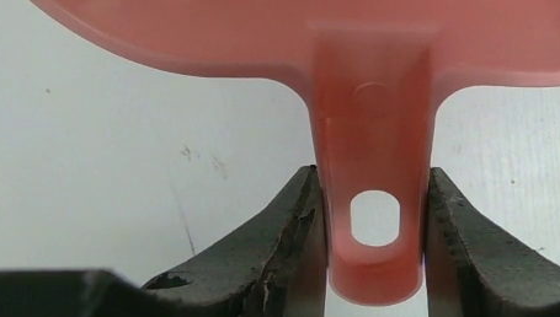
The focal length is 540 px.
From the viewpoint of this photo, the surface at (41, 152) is 14 in away.
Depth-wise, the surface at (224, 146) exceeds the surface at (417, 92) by 8 in.
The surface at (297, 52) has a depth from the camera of 4 in.
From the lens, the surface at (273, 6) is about 4 in away.
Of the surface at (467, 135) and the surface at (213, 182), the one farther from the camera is the surface at (213, 182).
